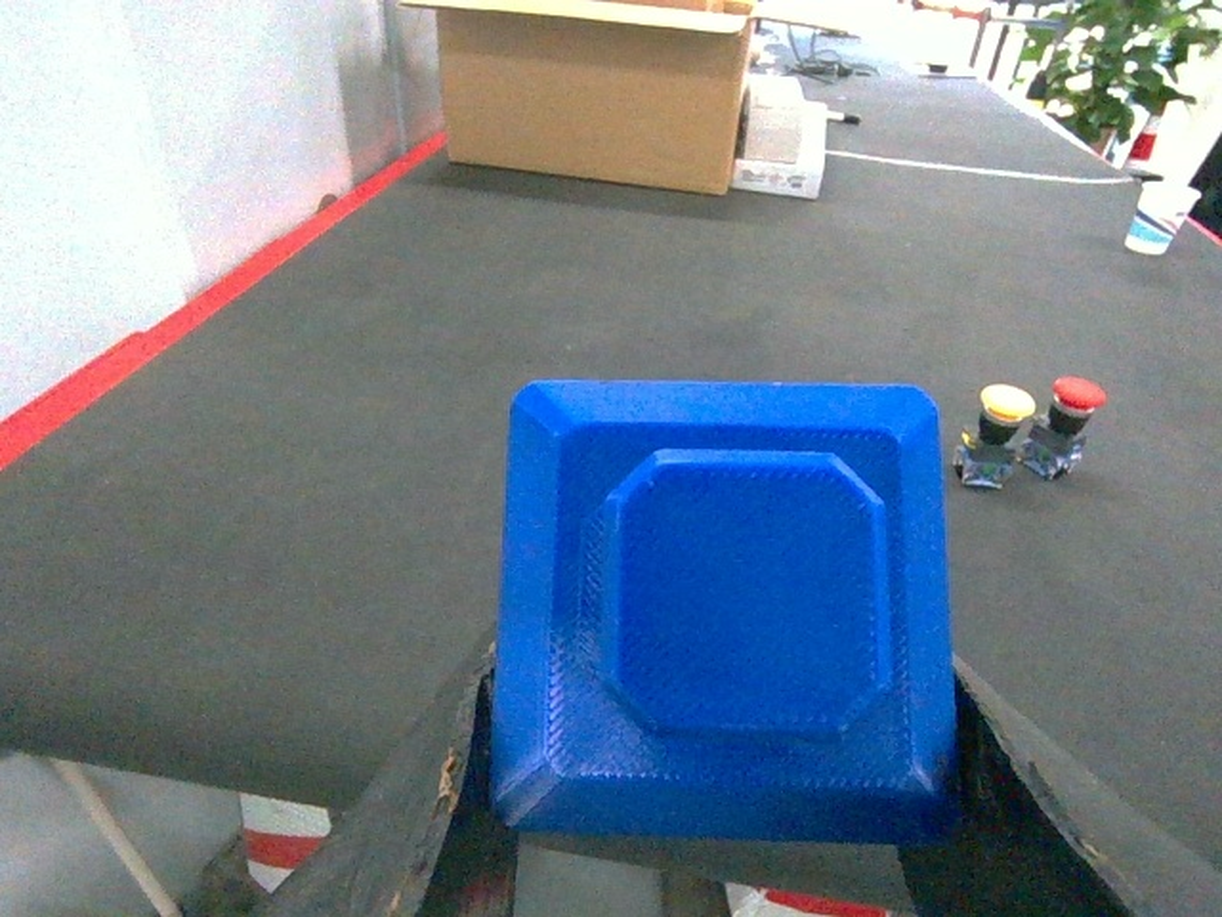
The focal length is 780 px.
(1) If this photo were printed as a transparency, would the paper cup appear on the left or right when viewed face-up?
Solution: right
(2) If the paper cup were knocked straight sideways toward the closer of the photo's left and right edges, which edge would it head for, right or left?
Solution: right
